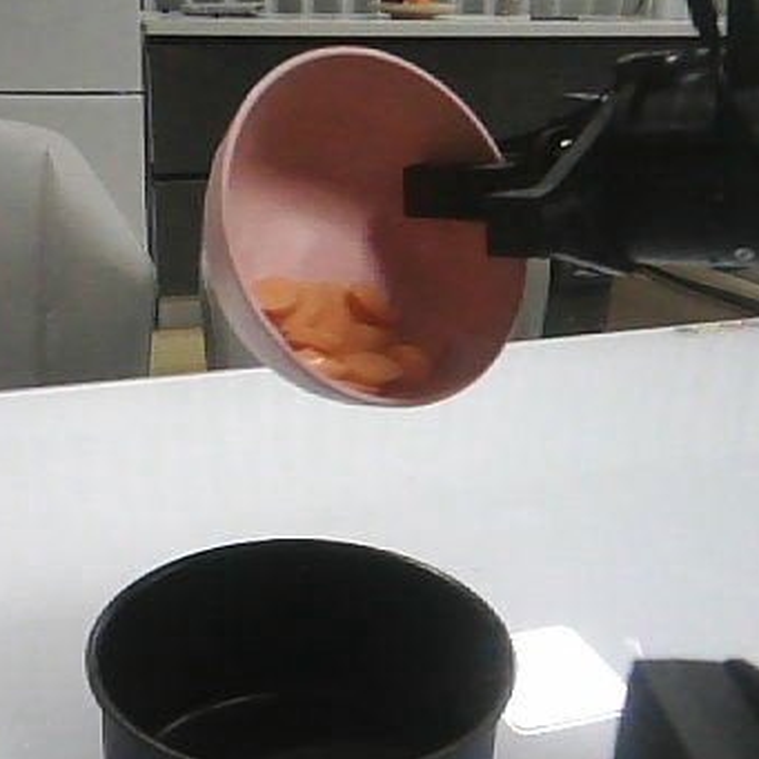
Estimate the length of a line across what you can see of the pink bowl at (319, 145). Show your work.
Real span: about 12.9 cm
Opposite edges: (363, 50), (363, 401)
Span in the image = 401 - 50 = 351 px
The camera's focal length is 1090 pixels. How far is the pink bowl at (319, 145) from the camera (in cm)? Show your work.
Distance from the camera = focal length * real span / span in the image = 1090 * 12.9 / 351 = 40.1 cm
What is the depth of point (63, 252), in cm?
131.4
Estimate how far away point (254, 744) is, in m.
0.51
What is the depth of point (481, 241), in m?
0.43
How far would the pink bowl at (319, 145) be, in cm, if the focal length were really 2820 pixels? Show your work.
Distance from the camera = focal length * real span / span in the image = 2820 * 12.9 / 351 = 103.6 cm
